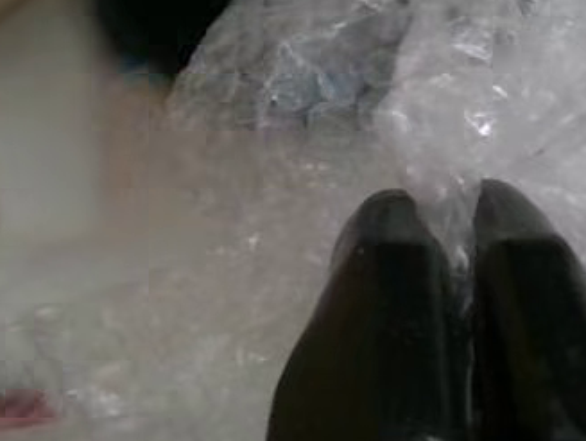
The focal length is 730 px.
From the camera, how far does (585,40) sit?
0.347ft

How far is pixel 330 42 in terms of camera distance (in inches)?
5.07

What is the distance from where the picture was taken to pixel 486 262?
73 mm

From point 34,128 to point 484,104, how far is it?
78.0cm

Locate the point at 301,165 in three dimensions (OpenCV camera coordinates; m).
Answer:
(0.002, -0.010, 0.128)

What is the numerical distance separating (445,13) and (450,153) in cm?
2.9

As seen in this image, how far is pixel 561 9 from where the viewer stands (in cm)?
10.8

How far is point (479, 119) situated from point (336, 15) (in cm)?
4.2

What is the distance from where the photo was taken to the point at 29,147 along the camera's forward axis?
0.817 m

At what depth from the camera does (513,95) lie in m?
0.103

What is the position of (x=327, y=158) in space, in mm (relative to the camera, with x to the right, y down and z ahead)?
(6, -11, 125)

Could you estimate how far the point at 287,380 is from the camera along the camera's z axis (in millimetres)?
66

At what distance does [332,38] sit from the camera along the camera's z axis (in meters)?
0.129

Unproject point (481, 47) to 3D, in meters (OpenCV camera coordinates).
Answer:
(0.028, -0.026, 0.106)

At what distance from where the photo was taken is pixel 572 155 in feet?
0.340

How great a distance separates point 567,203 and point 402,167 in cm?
2.7
